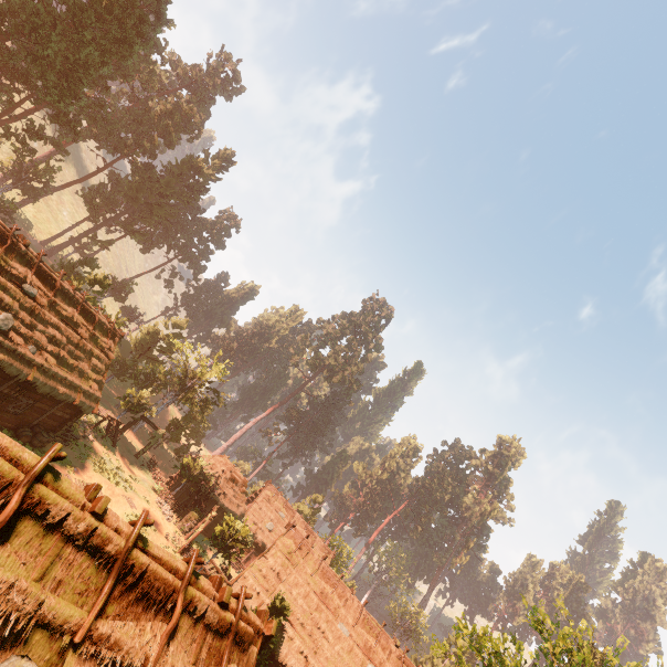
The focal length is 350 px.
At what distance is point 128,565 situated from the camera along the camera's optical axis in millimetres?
6985

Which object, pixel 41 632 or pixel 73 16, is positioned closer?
pixel 41 632

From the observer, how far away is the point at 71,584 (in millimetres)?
6222

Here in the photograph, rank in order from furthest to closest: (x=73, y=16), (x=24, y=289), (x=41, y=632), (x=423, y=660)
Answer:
(x=423, y=660) → (x=73, y=16) → (x=24, y=289) → (x=41, y=632)

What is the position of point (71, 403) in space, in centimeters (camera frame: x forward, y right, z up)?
(2396, -1758, -471)

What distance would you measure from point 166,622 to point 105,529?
2.55 metres

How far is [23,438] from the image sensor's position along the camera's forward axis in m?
21.7

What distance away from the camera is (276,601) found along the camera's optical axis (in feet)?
64.6

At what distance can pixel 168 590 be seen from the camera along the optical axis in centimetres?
751

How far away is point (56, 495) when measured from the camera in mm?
6358

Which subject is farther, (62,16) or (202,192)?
(202,192)

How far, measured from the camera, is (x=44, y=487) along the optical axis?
20.5 ft

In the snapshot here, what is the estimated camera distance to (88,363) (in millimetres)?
24794

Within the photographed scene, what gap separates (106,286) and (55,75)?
20676 mm

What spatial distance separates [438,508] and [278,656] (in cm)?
6476

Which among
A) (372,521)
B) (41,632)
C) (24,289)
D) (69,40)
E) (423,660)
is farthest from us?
(372,521)

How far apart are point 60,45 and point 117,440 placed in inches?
1446

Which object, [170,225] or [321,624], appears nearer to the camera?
[321,624]

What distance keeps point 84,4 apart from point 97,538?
44175mm

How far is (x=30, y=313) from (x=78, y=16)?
2961cm

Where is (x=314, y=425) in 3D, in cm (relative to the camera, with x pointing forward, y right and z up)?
(7951, -432, -2078)

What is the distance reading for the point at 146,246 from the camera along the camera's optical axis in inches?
2492

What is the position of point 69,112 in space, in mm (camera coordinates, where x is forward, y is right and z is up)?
(37664, -27718, 23210)
